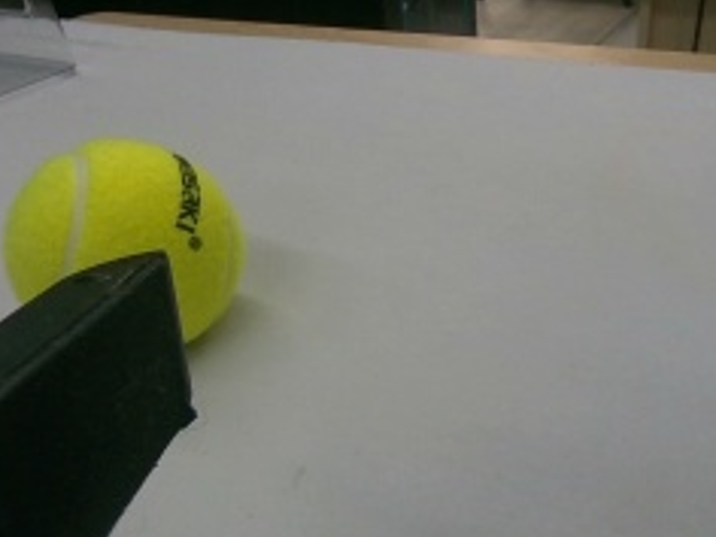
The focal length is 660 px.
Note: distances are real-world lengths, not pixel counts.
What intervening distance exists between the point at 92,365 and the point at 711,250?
209 mm

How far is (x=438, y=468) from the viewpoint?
6.53 inches

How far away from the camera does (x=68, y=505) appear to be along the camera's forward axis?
7.0 cm

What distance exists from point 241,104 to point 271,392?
0.266 metres

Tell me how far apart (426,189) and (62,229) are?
0.492 ft

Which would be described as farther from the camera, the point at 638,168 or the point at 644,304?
the point at 638,168

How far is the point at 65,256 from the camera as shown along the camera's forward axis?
0.620 ft

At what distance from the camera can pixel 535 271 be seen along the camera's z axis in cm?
22.6

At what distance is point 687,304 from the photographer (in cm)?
19.7

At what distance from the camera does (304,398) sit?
0.645ft

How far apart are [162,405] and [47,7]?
1.567 ft

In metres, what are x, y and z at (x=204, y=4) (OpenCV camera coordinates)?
(-0.283, -0.501, 1.324)

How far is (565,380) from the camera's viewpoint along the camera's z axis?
7.16 inches

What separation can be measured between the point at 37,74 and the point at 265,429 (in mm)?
401

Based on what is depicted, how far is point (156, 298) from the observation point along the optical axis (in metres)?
0.087

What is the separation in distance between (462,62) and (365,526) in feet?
1.156

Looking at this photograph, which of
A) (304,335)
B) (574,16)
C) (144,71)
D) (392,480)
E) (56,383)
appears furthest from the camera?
(574,16)

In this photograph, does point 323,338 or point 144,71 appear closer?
point 323,338

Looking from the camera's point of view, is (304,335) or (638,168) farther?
(638,168)

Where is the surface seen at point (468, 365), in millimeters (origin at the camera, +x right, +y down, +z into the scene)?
(33, 29, 194)

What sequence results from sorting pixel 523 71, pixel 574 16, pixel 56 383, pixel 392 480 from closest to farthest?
pixel 56 383 → pixel 392 480 → pixel 523 71 → pixel 574 16

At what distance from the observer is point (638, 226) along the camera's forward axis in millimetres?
238

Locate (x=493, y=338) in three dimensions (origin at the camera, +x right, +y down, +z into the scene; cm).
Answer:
(4.3, 2.2, 20.2)
